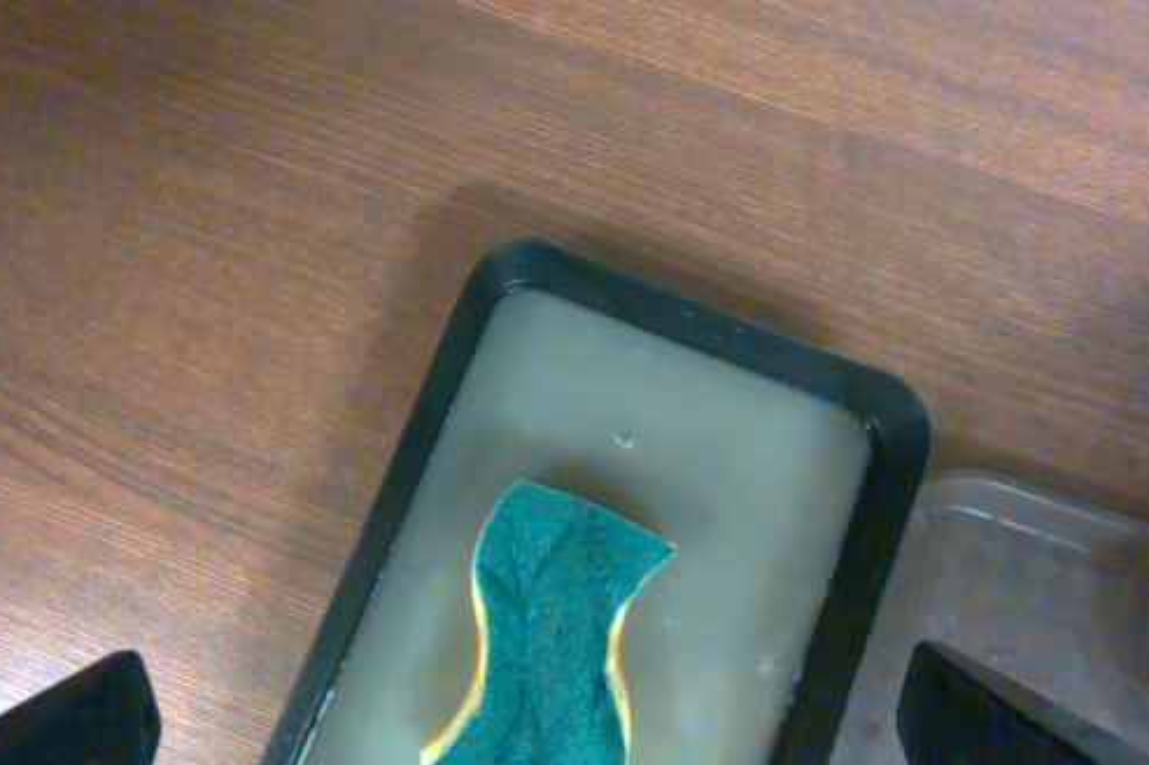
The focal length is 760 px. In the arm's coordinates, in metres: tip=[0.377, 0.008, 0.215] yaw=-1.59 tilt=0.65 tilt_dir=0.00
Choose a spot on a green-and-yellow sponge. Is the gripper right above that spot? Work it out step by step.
Green-and-yellow sponge: pixel (534, 742)
Spot straight below the gripper: (533, 609)
Gap right in the image ≈ 0.001 m
Gap up in the image ≈ -0.048 m
Image right, in the arm's axes = (cos(yaw), sin(yaw)) = (cos(-1.59), sin(-1.59)) = (-0.019, -1.000)
Image up, in the arm's axes = (-sin(yaw), cos(yaw)) = (1.000, -0.019)
Move = gap right * image right + gap up * image up = 0.001 * (-0.019, -1.000) + (-0.048) * (1.000, -0.019) = (-0.048, 0.000) m
New position = tip + move = (0.377, 0.008) + (-0.048, 0.000) = (0.329, 0.008) m
Length of the move = sqrt((-0.048)^2 + 0.000^2) = 0.048 m
Lined up (within 0.02 m)? 0.048 >= 0.02, so no
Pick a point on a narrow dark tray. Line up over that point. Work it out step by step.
Narrow dark tray: pixel (518, 267)
Spot straight below the gripper: (533, 609)
Gap right in the image ≈ -0.008 m
Gap up in the image ≈ 0.139 m
Image right, in the arm's axes = (cos(yaw), sin(yaw)) = (cos(-1.59), sin(-1.59)) = (-0.019, -1.000)
Image up, in the arm's axes = (-sin(yaw), cos(yaw)) = (1.000, -0.019)
Move = gap right * image right + gap up * image up = -0.008 * (-0.019, -1.000) + 0.139 * (1.000, -0.019) = (0.139, 0.005) m
New position = tip + move = (0.377, 0.008) + (0.139, 0.005) = (0.516, 0.013) m
Length of the move = sqrt(0.139^2 + 0.005^2) = 0.139 m
Lined up before the move (within 0.02 m)? 0.139 >= 0.02, so no
